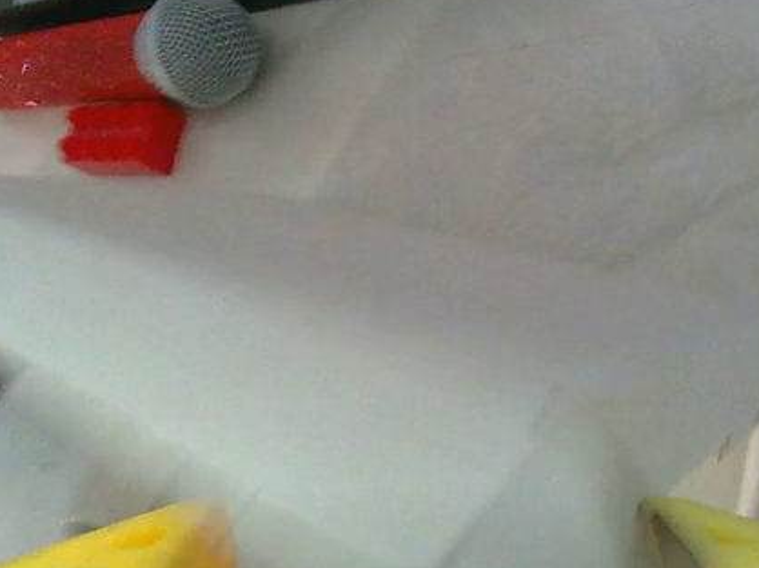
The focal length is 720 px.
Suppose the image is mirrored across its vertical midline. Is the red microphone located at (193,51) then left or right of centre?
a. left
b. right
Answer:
b
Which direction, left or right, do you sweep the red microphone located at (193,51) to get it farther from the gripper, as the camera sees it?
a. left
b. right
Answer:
a
